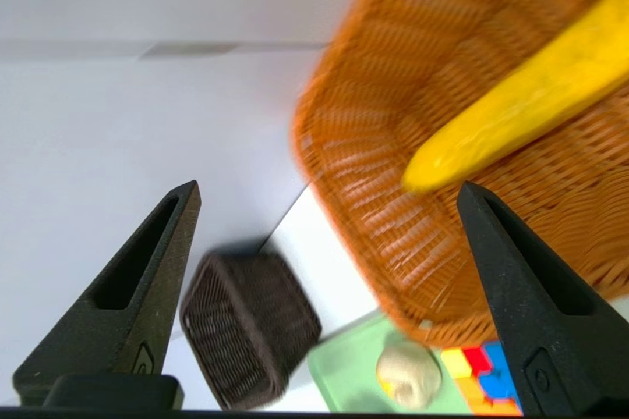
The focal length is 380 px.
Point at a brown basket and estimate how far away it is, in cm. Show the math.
Location: (248, 318)
Edge pixels: (214, 253), (283, 391)
Apparent size = sqrt((283 - 214)^2 + (391 - 253)^2) = 154 px
True size ≈ 18.0 cm
Distance from the camera = focal length * true size / apparent size = 380 * 18.0 / 154 = 44.4 cm
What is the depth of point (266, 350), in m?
0.43
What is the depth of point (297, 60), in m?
0.27
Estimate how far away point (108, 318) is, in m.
0.07
